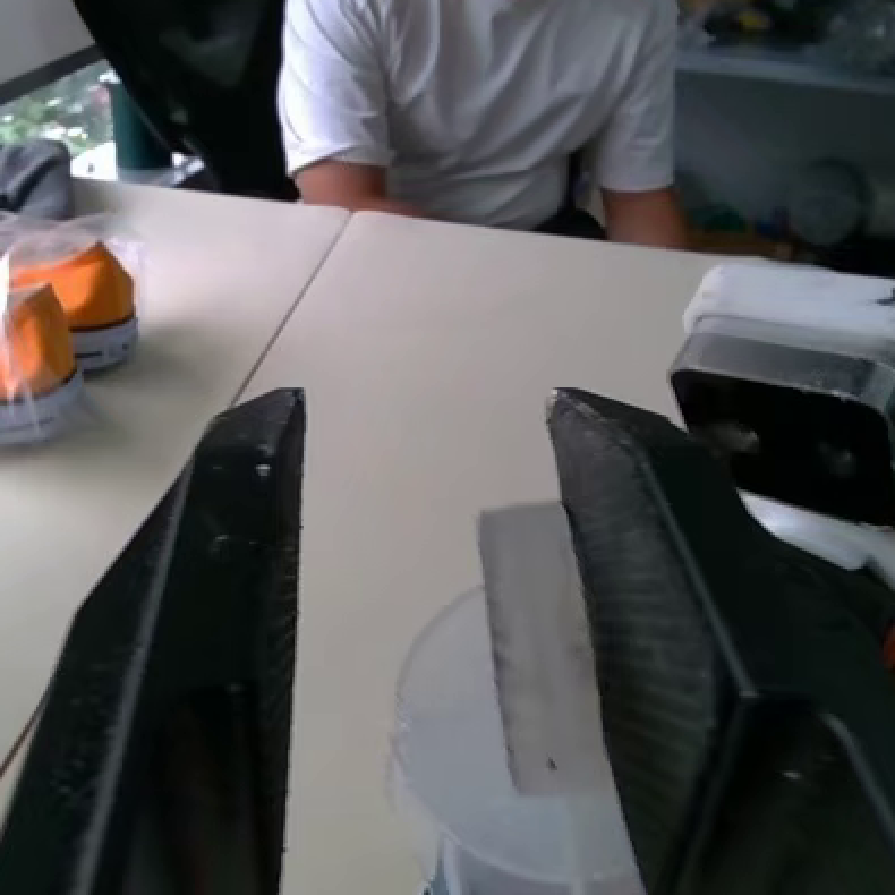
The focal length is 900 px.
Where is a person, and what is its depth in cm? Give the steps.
Location: (488, 37)
Endpoints: (286, 12), (676, 27)
Span in pixels = √((676 − 286)² + (27 − 12)²) = 390 px
Real span ≈ 44.8 cm
Distance from the camera = focal length × real span / span in pixels = 900 × 44.8 / 390 = 103.4 cm
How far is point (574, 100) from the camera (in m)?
1.021
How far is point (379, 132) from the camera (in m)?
0.952
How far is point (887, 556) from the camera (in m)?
0.179
